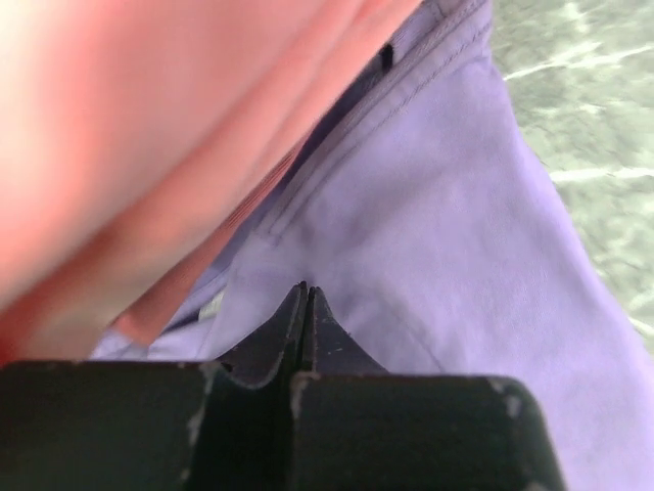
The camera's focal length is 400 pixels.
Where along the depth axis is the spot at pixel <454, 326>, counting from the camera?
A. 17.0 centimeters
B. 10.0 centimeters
A. 17.0 centimeters
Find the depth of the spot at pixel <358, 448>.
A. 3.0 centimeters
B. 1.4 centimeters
A. 3.0 centimeters
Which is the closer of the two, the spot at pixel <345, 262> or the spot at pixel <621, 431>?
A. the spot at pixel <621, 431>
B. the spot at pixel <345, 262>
B. the spot at pixel <345, 262>
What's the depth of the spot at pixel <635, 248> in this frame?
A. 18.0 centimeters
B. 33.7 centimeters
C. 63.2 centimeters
A. 18.0 centimeters
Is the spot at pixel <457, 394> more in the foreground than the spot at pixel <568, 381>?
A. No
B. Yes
B. Yes
